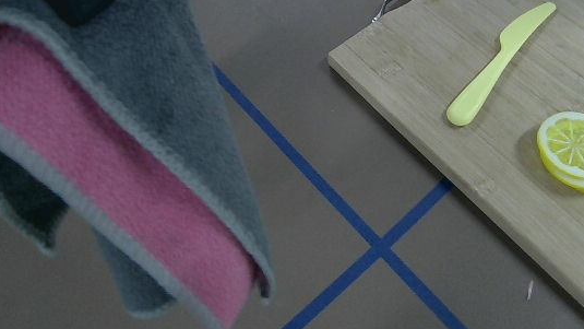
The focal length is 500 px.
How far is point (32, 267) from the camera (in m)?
0.412
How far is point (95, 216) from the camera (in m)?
0.163
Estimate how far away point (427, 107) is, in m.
0.444
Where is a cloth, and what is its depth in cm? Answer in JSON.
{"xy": [96, 118], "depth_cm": 16.8}
